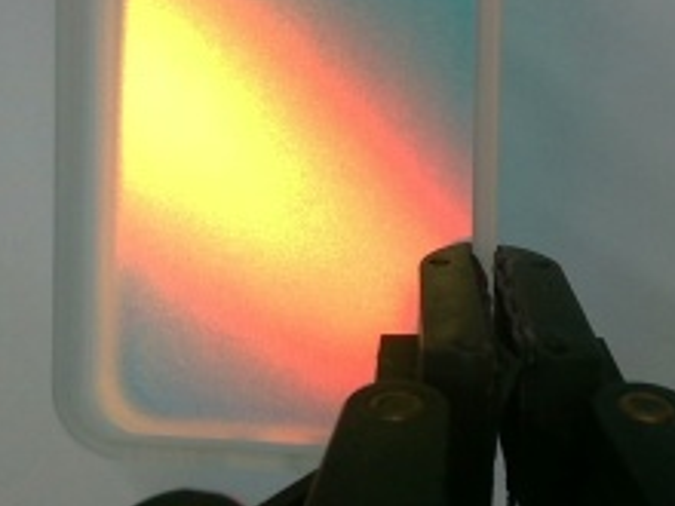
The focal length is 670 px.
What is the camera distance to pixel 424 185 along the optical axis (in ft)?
0.302

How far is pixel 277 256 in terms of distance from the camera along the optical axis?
0.097 metres

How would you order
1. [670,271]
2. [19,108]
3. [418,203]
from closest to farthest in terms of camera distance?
1. [418,203]
2. [670,271]
3. [19,108]

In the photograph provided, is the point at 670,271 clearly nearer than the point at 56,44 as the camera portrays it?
Yes

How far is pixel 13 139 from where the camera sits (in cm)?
18.3

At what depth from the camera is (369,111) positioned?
9.2 cm

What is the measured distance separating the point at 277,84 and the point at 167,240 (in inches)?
1.08

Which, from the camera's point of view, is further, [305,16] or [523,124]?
[523,124]

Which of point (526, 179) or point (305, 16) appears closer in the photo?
point (305, 16)

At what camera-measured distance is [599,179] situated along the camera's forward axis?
5.79 inches

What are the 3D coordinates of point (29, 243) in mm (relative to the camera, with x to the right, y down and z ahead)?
(-76, -2, 177)

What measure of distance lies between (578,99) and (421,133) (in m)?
0.077

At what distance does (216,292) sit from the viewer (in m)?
0.099

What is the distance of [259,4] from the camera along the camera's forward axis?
9.5 centimetres

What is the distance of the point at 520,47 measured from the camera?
0.512 ft

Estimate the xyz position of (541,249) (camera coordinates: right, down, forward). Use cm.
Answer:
(4.7, -0.1, 14.8)

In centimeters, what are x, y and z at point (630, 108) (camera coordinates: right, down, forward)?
(6.8, -3.4, 14.8)

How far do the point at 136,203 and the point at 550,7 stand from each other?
4.34 inches

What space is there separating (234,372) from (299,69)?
0.044m

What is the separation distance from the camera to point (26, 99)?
0.604 ft

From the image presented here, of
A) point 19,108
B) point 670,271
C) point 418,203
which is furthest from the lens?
point 19,108

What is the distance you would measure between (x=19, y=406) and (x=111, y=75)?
4.09 inches

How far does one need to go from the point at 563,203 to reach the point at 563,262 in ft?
0.044
